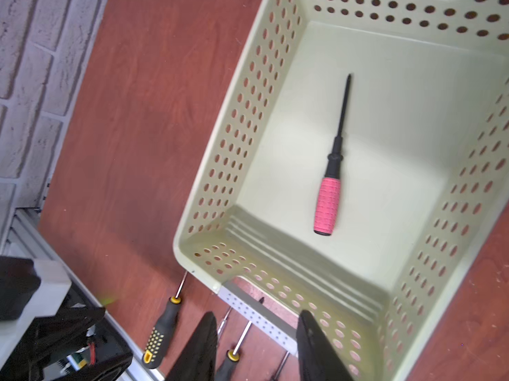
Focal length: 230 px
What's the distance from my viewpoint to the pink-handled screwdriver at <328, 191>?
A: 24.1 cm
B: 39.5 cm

A: 24.1 cm

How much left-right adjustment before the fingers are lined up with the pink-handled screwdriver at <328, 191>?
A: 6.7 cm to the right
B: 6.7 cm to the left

A: 6.7 cm to the right

